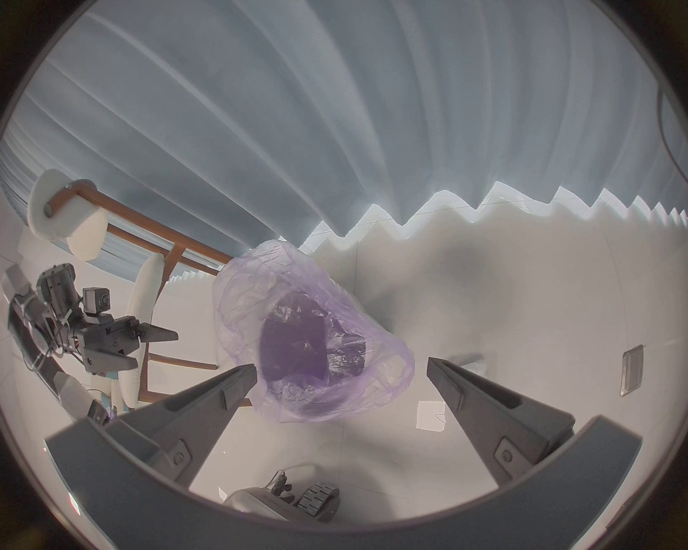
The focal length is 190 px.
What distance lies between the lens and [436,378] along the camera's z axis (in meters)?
0.082

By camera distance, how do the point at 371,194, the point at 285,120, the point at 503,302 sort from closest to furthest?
the point at 285,120 → the point at 503,302 → the point at 371,194

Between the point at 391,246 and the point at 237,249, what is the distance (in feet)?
2.263

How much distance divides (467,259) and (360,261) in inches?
12.25

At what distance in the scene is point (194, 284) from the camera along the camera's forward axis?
1.170 metres

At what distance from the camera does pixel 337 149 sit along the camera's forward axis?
0.399 metres

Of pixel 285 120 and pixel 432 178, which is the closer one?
pixel 285 120

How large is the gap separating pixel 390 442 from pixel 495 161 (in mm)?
729

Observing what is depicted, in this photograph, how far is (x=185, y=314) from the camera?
1.093 meters

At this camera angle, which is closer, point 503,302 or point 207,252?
point 503,302

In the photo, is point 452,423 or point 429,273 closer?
point 452,423

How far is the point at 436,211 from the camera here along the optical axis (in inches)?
20.83

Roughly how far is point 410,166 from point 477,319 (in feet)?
1.280

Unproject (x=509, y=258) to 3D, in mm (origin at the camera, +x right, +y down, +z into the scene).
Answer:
(429, -47, 387)

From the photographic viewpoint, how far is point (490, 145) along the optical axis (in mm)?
261

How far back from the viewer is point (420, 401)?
370 mm

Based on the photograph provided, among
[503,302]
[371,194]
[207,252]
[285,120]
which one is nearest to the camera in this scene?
[285,120]

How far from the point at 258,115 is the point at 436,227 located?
52.2 centimetres

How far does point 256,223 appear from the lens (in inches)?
27.20

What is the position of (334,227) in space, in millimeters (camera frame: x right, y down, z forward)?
(-29, -150, 562)

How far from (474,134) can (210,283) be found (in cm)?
138.4

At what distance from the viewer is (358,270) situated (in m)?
0.578

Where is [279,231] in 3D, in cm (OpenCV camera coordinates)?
(-21.9, -15.3, 61.4)
